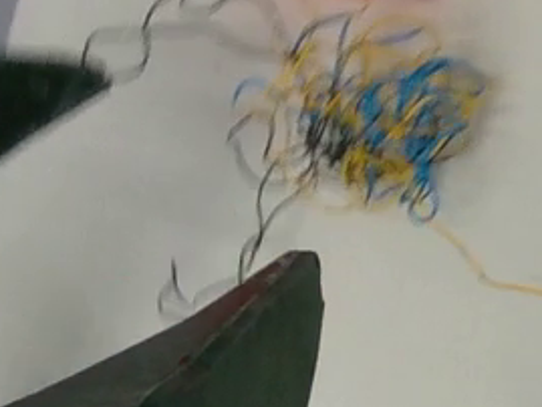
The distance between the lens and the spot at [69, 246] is 0.68 m.
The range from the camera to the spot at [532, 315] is 0.39 m.
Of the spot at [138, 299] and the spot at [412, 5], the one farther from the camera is the spot at [138, 299].
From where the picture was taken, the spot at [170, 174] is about 0.61 m away.
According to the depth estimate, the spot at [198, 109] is 0.60 m from the camera.
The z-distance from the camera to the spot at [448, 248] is 0.43 m.
